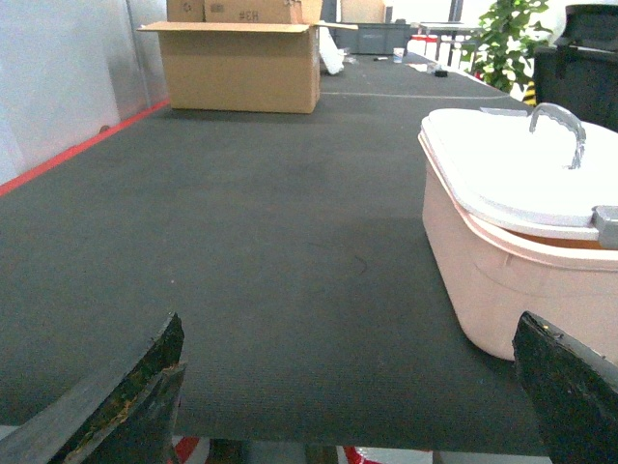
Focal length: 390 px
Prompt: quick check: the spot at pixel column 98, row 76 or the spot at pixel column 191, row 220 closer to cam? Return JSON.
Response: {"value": "spot at pixel column 191, row 220"}

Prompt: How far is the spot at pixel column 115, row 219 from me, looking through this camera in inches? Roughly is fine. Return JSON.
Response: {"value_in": 24}

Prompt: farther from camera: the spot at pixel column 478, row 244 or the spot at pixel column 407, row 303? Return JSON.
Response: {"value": "spot at pixel column 407, row 303"}

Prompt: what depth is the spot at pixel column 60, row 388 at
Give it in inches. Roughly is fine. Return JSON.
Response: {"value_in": 14}

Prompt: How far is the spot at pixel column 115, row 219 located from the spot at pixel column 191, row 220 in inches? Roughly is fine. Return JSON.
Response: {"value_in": 5}

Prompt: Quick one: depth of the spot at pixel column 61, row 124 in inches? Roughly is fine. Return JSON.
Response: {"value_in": 35}

